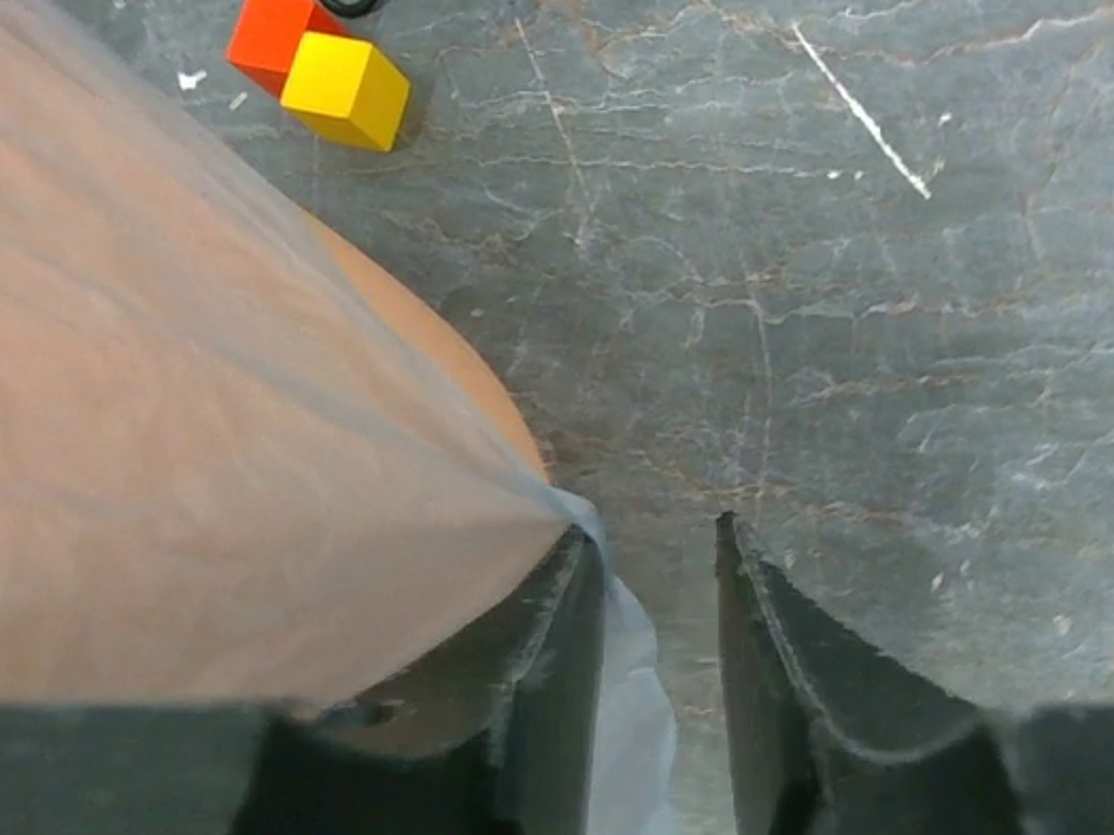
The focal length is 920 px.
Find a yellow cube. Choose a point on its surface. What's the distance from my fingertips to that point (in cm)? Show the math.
Where the fingertips would meet: pixel (659, 540), depth: about 15.0 cm
Yellow cube: pixel (345, 94), depth: about 27.6 cm
Ahead = object depth - fingertip depth = 27.6 - 15.0 = 12.6 cm
Right of the fingertips: about -9.6 cm
Down from the fingertips: about -12.0 cm
Total distance = sqrt(ahead^2 + right^2 + down^2) = sqrt(12.6^2 + (-9.6)^2 + (-12.0)^2) = 19.9 cm
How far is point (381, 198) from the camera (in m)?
0.297
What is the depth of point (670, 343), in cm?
27.0
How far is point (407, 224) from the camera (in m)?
0.294
